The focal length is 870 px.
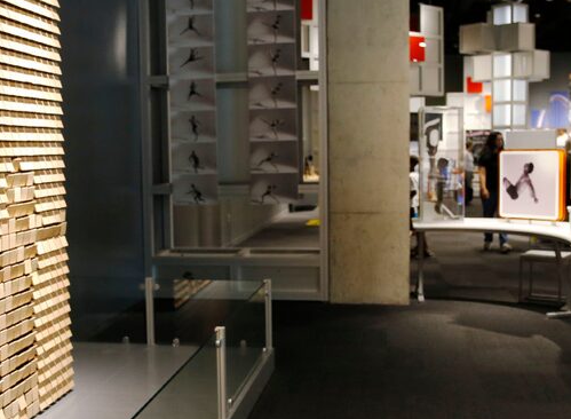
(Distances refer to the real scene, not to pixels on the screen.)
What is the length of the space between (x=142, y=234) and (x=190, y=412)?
481 cm

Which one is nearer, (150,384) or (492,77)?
(150,384)

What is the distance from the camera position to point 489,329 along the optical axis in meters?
6.77

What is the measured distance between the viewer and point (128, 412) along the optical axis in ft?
15.0

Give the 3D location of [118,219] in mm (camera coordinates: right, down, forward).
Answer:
(-1423, 85, 7416)

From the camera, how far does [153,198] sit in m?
8.30

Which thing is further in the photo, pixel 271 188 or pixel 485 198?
pixel 485 198

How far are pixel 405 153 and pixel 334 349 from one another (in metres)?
2.39

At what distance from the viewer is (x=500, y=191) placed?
313 inches

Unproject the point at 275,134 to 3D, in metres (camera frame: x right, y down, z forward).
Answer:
(-0.09, -0.69, 8.04)

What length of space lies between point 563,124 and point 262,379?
74.7 ft

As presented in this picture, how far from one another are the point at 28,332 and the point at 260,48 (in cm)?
440

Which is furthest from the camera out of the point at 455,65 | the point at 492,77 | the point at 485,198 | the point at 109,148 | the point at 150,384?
the point at 455,65

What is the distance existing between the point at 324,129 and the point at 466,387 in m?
3.40

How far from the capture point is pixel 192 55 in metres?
8.07

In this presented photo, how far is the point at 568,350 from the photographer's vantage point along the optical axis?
19.7 ft

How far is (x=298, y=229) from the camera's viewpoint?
46.0 ft

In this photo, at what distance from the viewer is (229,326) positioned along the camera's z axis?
13.8 feet

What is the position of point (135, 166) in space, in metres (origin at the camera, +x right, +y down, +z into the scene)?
(-1.37, -0.39, 7.99)

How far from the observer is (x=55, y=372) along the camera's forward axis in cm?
473

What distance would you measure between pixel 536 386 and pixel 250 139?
3936mm

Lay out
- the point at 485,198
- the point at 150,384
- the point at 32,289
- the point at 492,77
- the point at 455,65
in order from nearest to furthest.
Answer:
the point at 32,289
the point at 150,384
the point at 485,198
the point at 492,77
the point at 455,65

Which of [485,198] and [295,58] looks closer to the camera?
[295,58]
